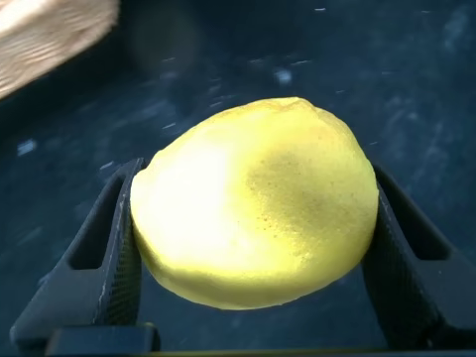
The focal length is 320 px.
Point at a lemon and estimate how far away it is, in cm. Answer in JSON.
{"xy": [255, 193], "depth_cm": 7.6}
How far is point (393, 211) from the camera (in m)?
0.092
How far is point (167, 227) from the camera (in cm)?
8.3
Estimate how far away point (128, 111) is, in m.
0.190
